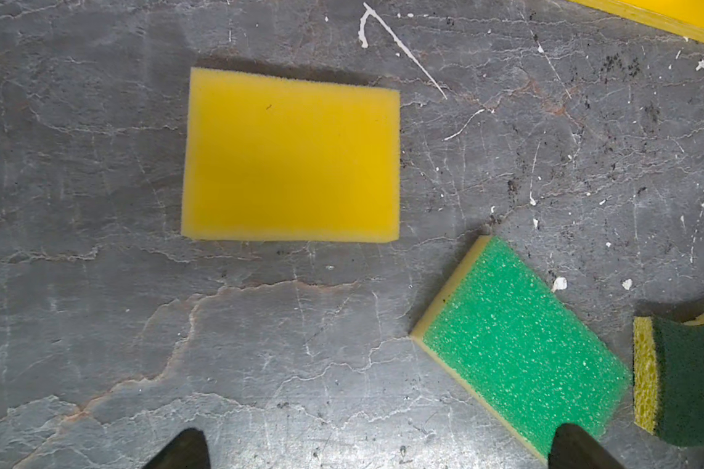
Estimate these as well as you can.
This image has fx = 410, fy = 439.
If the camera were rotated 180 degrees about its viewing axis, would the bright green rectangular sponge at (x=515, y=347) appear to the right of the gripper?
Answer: No
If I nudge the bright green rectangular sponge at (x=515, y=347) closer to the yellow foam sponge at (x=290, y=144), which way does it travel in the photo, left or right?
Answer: Left
